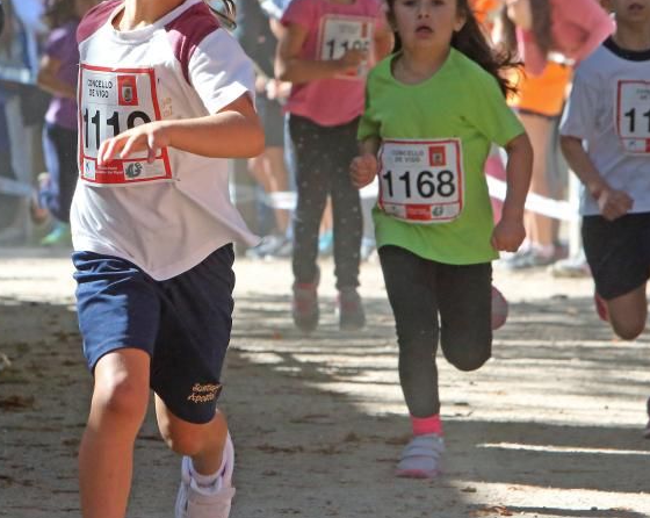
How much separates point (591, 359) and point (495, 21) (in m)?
7.23

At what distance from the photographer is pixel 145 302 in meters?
8.11

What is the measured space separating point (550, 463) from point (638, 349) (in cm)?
520

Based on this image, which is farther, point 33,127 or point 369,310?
point 33,127

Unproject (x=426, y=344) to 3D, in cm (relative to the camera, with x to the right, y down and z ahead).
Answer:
(32, 27, 1183)

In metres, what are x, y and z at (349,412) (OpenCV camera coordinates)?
(0.09, 0.56, 13.73)

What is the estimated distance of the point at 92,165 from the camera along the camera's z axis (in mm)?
8347

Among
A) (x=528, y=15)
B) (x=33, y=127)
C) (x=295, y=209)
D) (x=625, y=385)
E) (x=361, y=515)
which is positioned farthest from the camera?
(x=33, y=127)

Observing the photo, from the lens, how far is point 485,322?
39.6 ft

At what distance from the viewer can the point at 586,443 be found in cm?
1262

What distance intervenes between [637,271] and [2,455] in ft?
9.17

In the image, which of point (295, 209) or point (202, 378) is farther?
point (295, 209)

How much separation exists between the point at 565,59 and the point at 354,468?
1178 cm

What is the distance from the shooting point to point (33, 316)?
19.1 metres

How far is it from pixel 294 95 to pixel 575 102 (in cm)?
473

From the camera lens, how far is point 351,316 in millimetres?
18407

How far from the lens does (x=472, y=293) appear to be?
12.1 meters

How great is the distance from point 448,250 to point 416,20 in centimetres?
84

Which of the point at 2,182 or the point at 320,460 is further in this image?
the point at 2,182

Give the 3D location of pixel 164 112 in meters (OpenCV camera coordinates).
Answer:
(-0.36, -0.32, 8.32)

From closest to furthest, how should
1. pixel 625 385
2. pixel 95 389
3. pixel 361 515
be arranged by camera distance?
pixel 95 389
pixel 361 515
pixel 625 385

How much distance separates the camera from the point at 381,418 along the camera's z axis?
1349 cm

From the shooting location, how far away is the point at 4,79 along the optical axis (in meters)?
29.7
